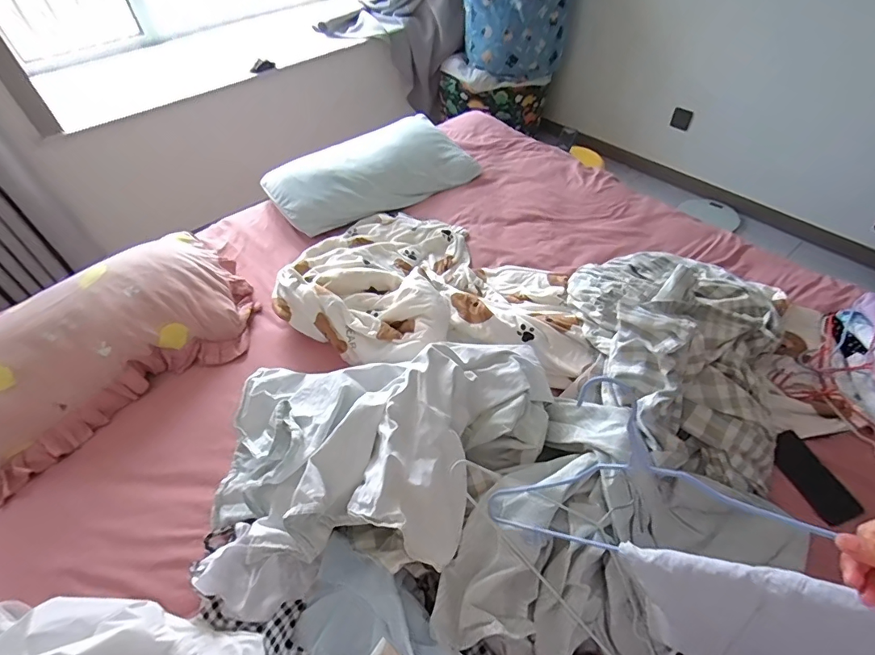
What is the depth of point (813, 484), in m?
0.81
